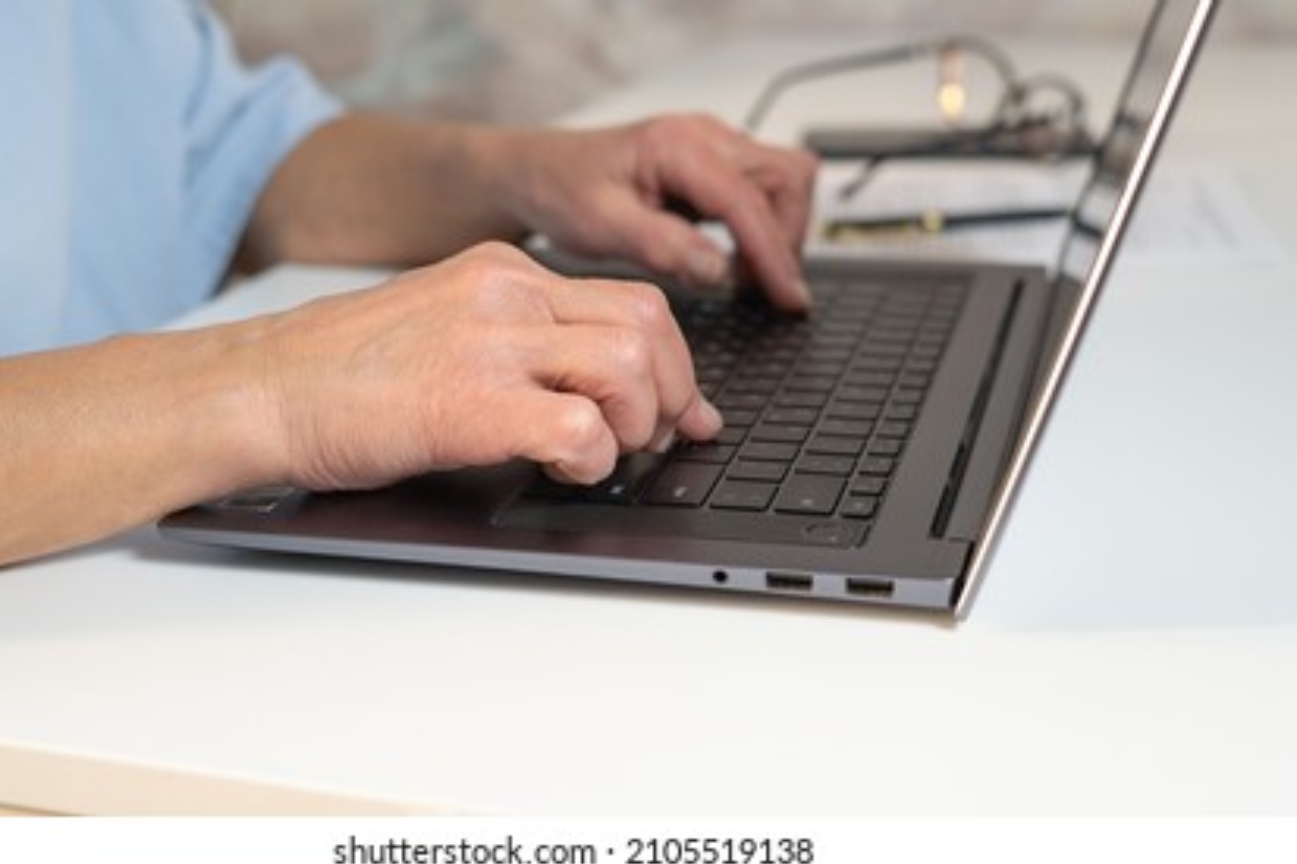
From this vantage point, how far off is the pen (centimetres)? Return JSON. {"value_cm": 134.1}
Is the distance from the camera to the surface at x=381, y=699 smaller than the distance from the camera to the laptop keyboard? Return JSON. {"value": true}
Camera-to-eyeglasses range (centimetres)? Return JSON. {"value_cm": 148.4}
Farther one, the surface at x=1088, y=727 or the surface at x=130, y=227? Return JSON. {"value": "surface at x=130, y=227"}
Give me the depth of the surface at x=764, y=274. Use centimetres. Return JSON. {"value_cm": 118.4}
distance from the surface at x=1088, y=727 to the pen at x=934, y=221 (centimetres)? Return JSON. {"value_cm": 50.8}
